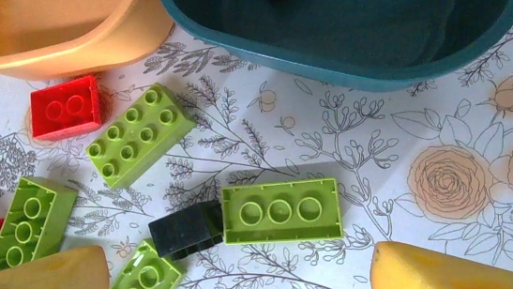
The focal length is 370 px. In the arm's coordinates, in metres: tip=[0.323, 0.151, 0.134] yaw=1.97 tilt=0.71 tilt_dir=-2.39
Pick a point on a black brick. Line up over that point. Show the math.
Black brick: pixel (187, 229)
Where the gripper would land: (295, 232)
Error right in the picture ≈ -0.053 m
Error up in the picture ≈ 0.003 m
Picture right, in the arm's axes = (cos(yaw), sin(yaw)) = (cos(1.97), sin(1.97)) = (-0.389, 0.921)
Picture up, in the arm's axes = (-sin(yaw), cos(yaw)) = (-0.921, -0.389)
Move = error right × picture right + error up × picture up = -0.053 × (-0.389, 0.921) + 0.003 × (-0.921, -0.389) = (0.018, -0.050) m
New position = tip + move = (0.323, 0.151) + (0.018, -0.050) = (0.341, 0.101) m
Length of the move = √(0.018² + (-0.050)²) = 0.053 m
Lined up to begin with (within 0.02 m)? 0.053 ≥ 0.02, so no
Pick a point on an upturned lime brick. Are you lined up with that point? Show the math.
Upturned lime brick: pixel (281, 211)
Where the gripper would land: (295, 232)
Error right in the picture ≈ -0.007 m
Error up in the picture ≈ 0.011 m
Picture right, in the arm's axes = (cos(yaw), sin(yaw)) = (cos(1.97), sin(1.97)) = (-0.389, 0.921)
Picture up, in the arm's axes = (-sin(yaw), cos(yaw)) = (-0.921, -0.389)
Move = error right × picture right + error up × picture up = -0.007 × (-0.389, 0.921) + 0.011 × (-0.921, -0.389) = (-0.007, -0.011) m
New position = tip + move = (0.323, 0.151) + (-0.007, -0.011) = (0.316, 0.140) m
Length of the move = √((-0.007)² + (-0.011)²) = 0.013 m
Lined up (within 0.02 m)? 0.013 < 0.02, so yes
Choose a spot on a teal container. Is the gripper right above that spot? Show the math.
Teal container: pixel (402, 2)
Where the gripper would land: (295, 232)
Error right in the picture ≈ 0.067 m
Error up in the picture ≈ 0.126 m
Picture right, in the arm's axes = (cos(yaw), sin(yaw)) = (cos(1.97), sin(1.97)) = (-0.389, 0.921)
Picture up, in the arm's axes = (-sin(yaw), cos(yaw)) = (-0.921, -0.389)
Move = error right × picture right + error up × picture up = 0.067 × (-0.389, 0.921) + 0.126 × (-0.921, -0.389) = (-0.142, 0.013) m
New position = tip + move = (0.323, 0.151) + (-0.142, 0.013) = (0.181, 0.164) m
Length of the move = √((-0.142)² + 0.013²) = 0.143 m
Lined up (within 0.02 m)? 0.143 ≥ 0.02, so no
